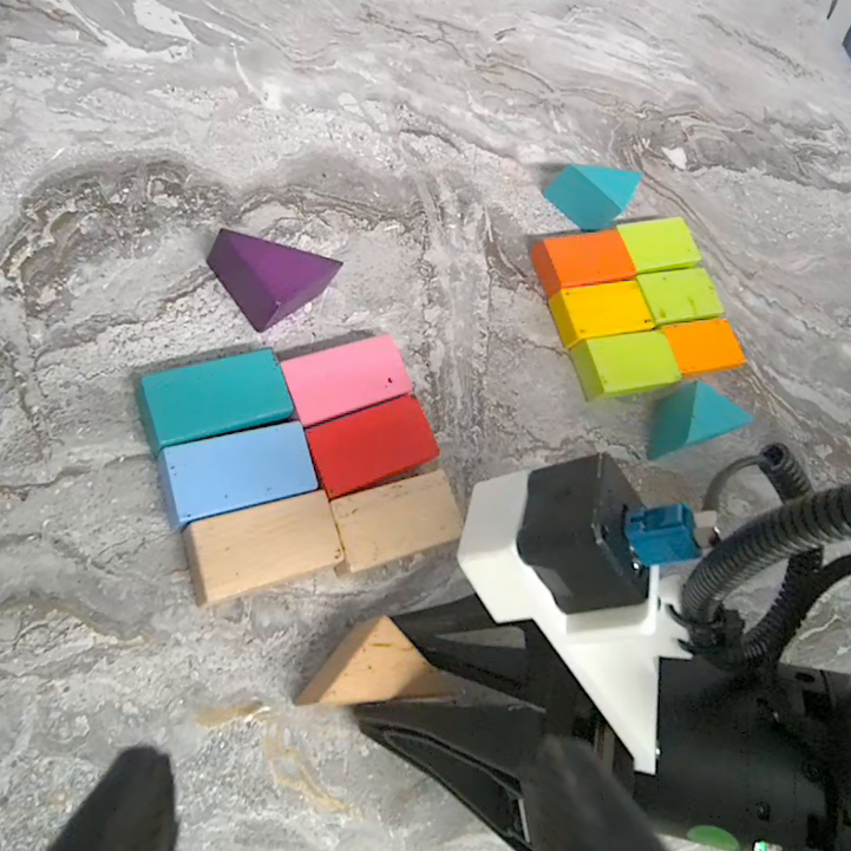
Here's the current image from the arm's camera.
How wide must the gripper open to fit around the purple triangle at x=272, y=275?
[A] 2in [B] 8in [C] 1in [D] 4in

[A] 2in

So which is further, the teal triangle at x=696, y=413 or the pink block?
[A] the teal triangle [B] the pink block

[A] the teal triangle

What's the distance between the teal triangle at x=696, y=413 and the purple triangle at x=272, y=275?
[A] 43in [B] 9in [C] 20in

[B] 9in

If I'm looking through this camera, how far away is the purple triangle at x=272, y=275?
[A] 3in [B] 7in [C] 15in [D] 30in

[C] 15in

